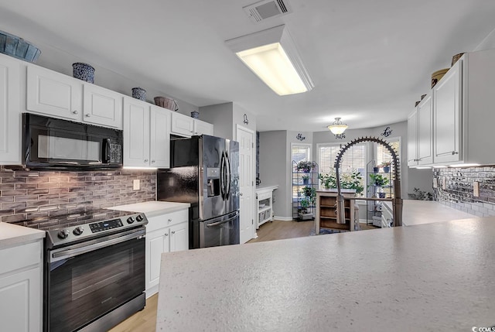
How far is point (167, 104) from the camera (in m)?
2.959
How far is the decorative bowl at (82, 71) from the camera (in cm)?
205.7
